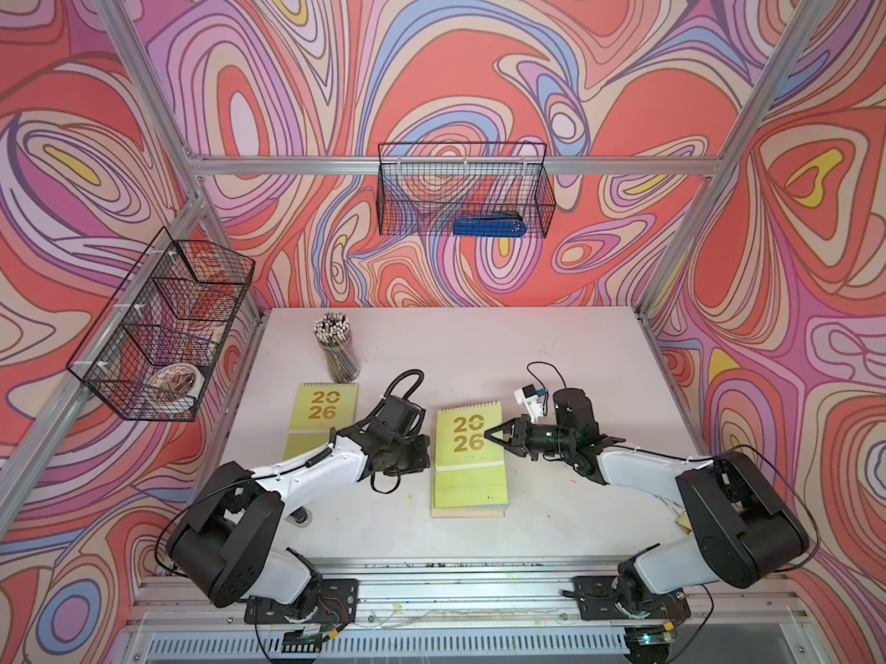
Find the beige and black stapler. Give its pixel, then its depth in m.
(300, 516), 0.814 m
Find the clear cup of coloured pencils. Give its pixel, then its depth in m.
(333, 332), 0.928 m
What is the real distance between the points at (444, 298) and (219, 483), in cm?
89.1
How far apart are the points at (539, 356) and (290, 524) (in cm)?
74.3
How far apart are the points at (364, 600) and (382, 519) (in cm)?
14.7
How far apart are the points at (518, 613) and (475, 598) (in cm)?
8.0
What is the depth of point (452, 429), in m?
0.895
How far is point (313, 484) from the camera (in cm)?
51.9
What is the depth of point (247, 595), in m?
0.463
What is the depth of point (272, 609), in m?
0.736
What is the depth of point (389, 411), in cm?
70.4
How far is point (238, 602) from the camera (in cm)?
72.4
